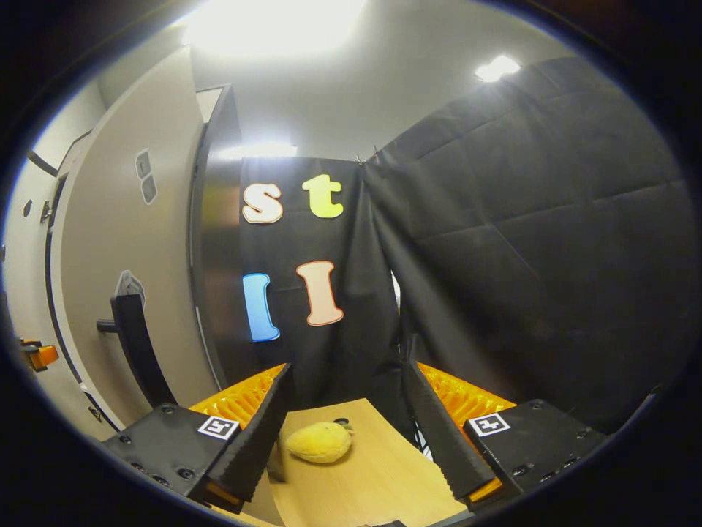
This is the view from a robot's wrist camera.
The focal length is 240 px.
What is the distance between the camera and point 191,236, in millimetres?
280 millimetres
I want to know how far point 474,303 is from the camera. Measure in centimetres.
65.3 centimetres
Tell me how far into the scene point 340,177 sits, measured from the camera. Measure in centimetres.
119.9 centimetres
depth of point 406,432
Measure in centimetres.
87.2 centimetres
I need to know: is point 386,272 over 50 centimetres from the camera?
yes
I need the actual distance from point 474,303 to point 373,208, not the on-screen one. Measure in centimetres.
72.2 centimetres
